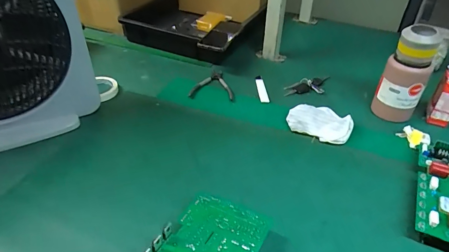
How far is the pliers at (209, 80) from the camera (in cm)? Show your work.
Edges: (188, 93), (234, 97)
True size parallel to the image plane ~ 11.7 cm
Size in pixels = sqrt((234 - 188)**2 + (97 - 93)**2) = 46 px
Focal length ~ 320 px
Depth = focal length * true size / size in pixels = 320 * 11.7 / 46 = 81.4 cm
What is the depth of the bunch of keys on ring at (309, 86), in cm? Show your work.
Edges: (284, 95), (329, 77)
True size parallel to the image plane ~ 12.6 cm
Size in pixels = sqrt((329 - 284)**2 + (95 - 77)**2) = 48 px
Depth = focal length * true size / size in pixels = 320 * 12.6 / 48 = 84.0 cm
